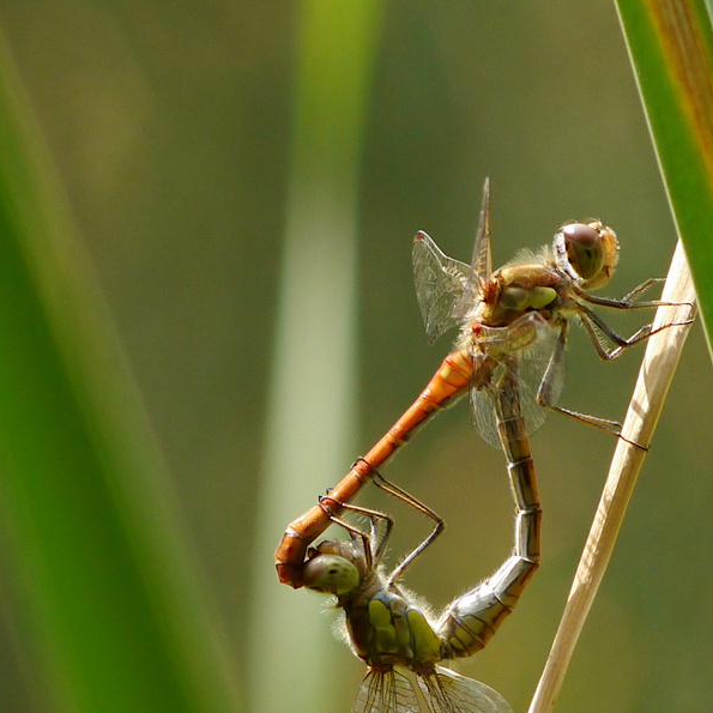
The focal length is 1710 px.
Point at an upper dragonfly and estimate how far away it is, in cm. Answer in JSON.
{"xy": [490, 345], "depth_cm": 13.4}
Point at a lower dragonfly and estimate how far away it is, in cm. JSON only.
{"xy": [427, 710], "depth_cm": 14.3}
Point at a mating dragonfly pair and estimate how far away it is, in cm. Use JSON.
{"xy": [391, 626], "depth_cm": 14.0}
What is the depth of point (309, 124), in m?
0.143
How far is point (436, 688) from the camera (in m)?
0.141
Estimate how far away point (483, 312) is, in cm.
13.4
